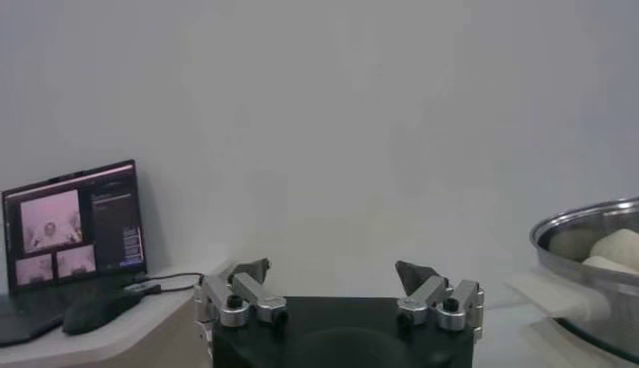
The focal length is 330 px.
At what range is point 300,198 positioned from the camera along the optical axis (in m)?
0.69

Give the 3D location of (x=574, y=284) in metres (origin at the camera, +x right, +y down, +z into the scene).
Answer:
(0.229, 0.089, 0.293)

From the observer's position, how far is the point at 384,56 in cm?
65.4

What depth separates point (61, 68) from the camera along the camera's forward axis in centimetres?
76.1

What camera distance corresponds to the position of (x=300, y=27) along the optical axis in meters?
0.68

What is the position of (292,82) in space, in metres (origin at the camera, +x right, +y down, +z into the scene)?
(-0.061, -0.213, 0.683)

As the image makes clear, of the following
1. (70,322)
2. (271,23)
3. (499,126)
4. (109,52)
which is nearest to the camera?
(70,322)

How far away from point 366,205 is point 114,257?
55.9cm

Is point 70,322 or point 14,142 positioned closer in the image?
point 70,322

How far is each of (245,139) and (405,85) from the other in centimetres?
34.9

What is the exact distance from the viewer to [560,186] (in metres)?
0.62

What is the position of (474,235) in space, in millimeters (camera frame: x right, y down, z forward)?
(302, 98, 644)

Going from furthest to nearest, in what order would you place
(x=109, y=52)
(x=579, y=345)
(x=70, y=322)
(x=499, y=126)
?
(x=109, y=52) > (x=499, y=126) > (x=70, y=322) > (x=579, y=345)

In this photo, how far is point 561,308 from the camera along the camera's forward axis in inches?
10.78

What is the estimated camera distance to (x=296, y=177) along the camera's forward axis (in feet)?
2.26

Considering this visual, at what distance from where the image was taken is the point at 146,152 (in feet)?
2.42

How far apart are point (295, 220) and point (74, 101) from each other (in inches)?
23.26

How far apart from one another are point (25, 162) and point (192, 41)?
51.1 cm

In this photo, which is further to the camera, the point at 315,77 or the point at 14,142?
the point at 14,142

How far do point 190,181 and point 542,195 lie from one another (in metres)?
0.72

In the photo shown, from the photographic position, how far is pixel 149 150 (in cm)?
73.7

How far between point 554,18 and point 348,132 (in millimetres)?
433

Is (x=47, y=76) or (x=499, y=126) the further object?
(x=47, y=76)
